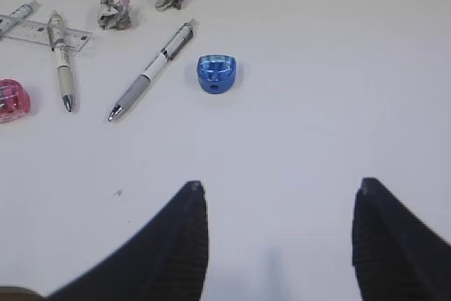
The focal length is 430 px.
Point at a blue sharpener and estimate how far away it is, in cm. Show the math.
Position in the image: (217, 74)
Opposite edges: (216, 54), (216, 94)
Size in the image = 94 − 54 = 40 px
Actual size ≈ 4.1 cm
Distance from the camera = focal length × actual size / size in the image = 430 × 4.1 / 40 = 44.1 cm
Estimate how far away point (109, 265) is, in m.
0.08
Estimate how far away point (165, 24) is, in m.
0.49
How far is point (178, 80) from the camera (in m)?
0.43
